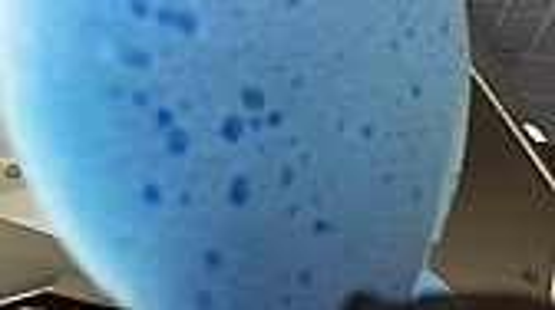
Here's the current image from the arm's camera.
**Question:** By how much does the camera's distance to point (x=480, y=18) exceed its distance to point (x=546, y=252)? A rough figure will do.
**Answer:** Point (x=480, y=18) is 19 centimetres farther back.

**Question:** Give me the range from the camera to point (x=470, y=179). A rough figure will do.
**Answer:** Maybe 22 centimetres.

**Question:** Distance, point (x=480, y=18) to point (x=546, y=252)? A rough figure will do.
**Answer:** ~34 centimetres

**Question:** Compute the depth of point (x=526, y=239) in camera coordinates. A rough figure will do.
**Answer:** About 22 centimetres from the camera.

